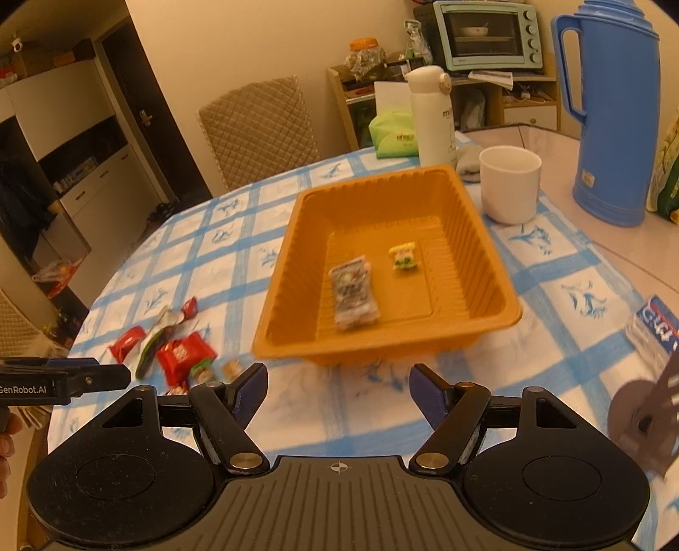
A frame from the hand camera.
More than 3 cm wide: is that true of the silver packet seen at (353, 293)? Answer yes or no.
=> Yes
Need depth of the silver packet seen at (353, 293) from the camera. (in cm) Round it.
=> 33 cm
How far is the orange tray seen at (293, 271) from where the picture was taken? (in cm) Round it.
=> 33 cm
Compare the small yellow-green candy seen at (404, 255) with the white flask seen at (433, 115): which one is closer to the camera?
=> The small yellow-green candy
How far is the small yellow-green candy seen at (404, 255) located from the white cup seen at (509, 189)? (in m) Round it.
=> 0.16 m
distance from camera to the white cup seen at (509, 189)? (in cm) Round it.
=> 33 cm
